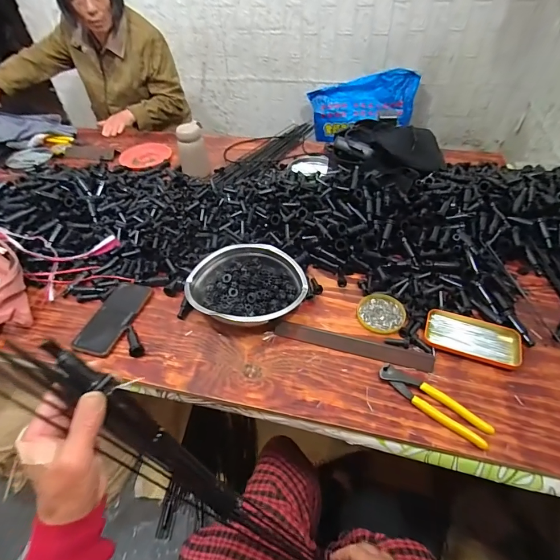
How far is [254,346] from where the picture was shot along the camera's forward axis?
0.620m

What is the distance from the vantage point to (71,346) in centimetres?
62.6

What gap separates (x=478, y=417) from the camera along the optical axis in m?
0.503

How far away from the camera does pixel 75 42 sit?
1.473 m

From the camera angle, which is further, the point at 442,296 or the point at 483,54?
the point at 483,54

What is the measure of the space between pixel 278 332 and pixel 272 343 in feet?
0.076

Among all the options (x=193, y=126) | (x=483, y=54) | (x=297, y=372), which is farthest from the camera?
(x=483, y=54)

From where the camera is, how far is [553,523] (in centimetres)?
94.7

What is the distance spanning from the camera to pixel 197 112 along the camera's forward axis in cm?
218.1

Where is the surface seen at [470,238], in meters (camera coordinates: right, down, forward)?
(0.402, -0.087, 0.740)

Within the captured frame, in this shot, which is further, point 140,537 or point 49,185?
point 140,537

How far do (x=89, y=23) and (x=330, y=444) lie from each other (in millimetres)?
1772

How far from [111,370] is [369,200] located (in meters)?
0.610

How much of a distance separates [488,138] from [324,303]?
1.836 m

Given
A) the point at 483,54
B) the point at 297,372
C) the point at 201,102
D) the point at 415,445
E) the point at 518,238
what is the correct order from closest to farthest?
1. the point at 415,445
2. the point at 297,372
3. the point at 518,238
4. the point at 483,54
5. the point at 201,102

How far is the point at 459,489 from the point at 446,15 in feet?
6.301

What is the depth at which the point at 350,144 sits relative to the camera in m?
0.835

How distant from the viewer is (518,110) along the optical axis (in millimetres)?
1788

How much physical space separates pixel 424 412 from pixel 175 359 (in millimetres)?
409

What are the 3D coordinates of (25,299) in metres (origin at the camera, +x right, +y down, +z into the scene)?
(-0.500, 0.039, 0.690)

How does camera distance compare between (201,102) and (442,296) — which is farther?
(201,102)

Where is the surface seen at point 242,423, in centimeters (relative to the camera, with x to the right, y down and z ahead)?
(-13.9, 52.5, 129.0)

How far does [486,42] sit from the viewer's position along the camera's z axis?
1.640 m
